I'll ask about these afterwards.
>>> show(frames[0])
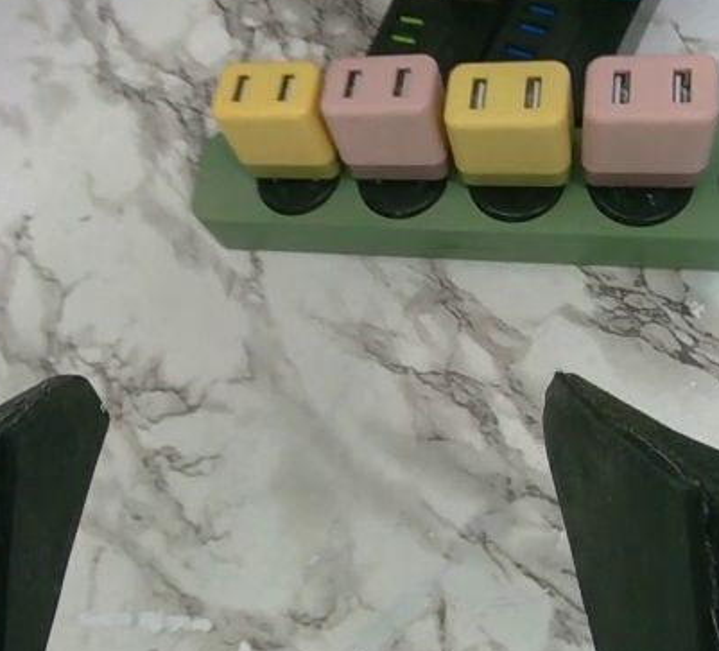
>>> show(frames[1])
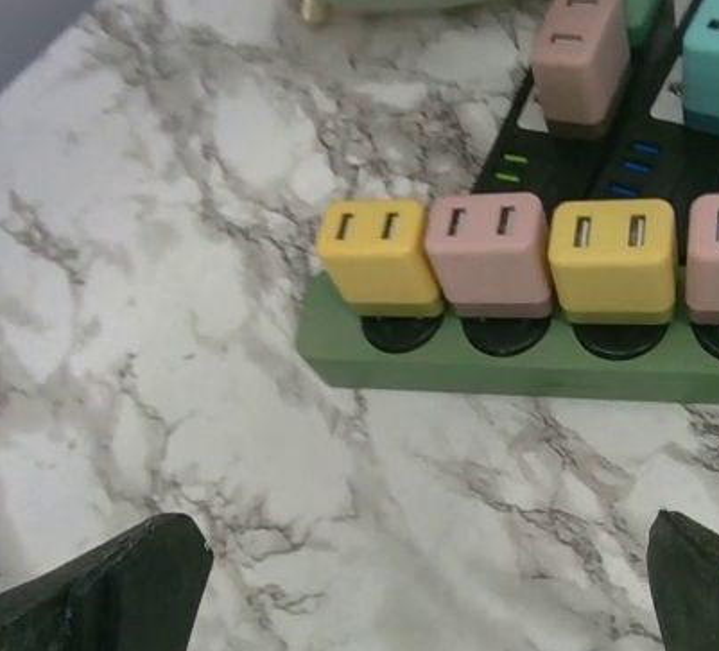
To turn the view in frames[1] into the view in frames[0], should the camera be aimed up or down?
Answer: Down.
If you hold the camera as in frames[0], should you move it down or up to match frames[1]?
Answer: Up.
